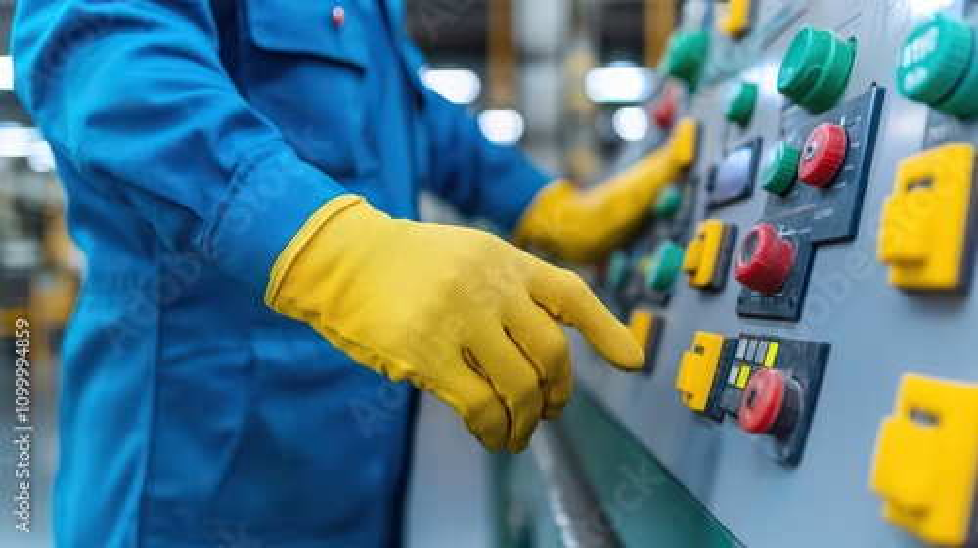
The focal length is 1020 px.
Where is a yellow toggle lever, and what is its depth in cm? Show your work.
Position in the image: (699, 370)
Edge pixels: (689, 408), (709, 333)
Apparent size = sqrt((709 - 689)^2 + (408 - 333)^2) = 78 px
Physical size: about 5.0 cm
Distance from the camera = focal length * physical size / apparent size = 1020 * 5.0 / 78 = 65.4 cm
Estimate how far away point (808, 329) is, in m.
0.570
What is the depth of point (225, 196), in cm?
63.8
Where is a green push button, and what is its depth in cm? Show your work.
Position in the image: (816, 69)
Edge pixels: (800, 104), (832, 32)
Apparent size = sqrt((832 - 800)^2 + (104 - 32)^2) = 79 px
Physical size: about 4.6 cm
Distance from the camera = focal length * physical size / apparent size = 1020 * 4.6 / 79 = 59.4 cm
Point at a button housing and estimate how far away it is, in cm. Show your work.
Position in the image: (818, 204)
Edge pixels: (769, 318), (871, 87)
Apparent size = sqrt((871 - 769)^2 + (318 - 87)^2) = 253 px
Physical size: about 14.2 cm
Distance from the camera = focal length * physical size / apparent size = 1020 * 14.2 / 253 = 57.2 cm
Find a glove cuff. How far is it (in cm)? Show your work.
Position in the image: (304, 241)
Edge pixels: (265, 302), (345, 194)
Apparent size = sqrt((345 - 265)^2 + (302 - 194)^2) = 134 px
Physical size: about 8.2 cm
Distance from the camera = focal length * physical size / apparent size = 1020 * 8.2 / 134 = 62.4 cm
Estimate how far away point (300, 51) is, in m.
0.831
